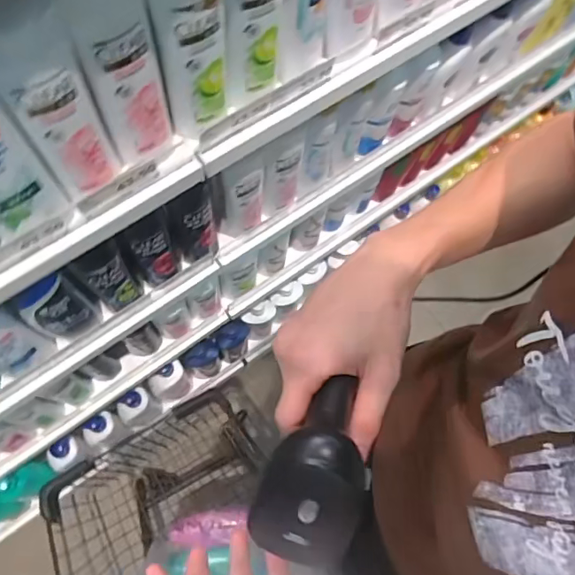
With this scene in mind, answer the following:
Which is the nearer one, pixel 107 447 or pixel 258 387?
pixel 107 447

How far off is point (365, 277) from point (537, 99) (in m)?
1.189

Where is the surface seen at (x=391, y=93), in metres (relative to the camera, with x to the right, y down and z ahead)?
(0.152, -0.286, 0.730)

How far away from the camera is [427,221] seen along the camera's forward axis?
378 mm

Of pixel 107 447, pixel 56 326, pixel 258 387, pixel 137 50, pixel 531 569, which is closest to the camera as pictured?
pixel 531 569

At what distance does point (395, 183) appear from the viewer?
3.732 feet

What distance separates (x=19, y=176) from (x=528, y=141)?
1.393ft

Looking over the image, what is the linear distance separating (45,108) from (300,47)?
11.78 inches

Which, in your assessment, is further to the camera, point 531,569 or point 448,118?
point 448,118

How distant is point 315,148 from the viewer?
28.45 inches

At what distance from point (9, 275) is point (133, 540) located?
670mm

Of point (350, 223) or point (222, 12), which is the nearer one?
point (222, 12)

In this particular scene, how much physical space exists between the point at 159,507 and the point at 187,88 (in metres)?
1.019

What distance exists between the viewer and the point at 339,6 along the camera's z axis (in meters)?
0.513

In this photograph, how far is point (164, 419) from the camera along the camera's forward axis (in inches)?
49.11

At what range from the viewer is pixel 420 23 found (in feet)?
1.974

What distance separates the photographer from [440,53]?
732 millimetres

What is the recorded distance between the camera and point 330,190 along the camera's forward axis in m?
0.859

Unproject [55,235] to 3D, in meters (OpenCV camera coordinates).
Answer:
(-0.235, -0.052, 0.489)

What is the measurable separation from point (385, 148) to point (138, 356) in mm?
626

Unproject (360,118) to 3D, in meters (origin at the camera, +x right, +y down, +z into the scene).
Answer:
(0.107, -0.249, 0.730)

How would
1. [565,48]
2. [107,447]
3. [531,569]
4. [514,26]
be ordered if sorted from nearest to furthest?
[531,569] < [514,26] < [565,48] < [107,447]

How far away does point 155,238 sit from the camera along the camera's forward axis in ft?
2.150
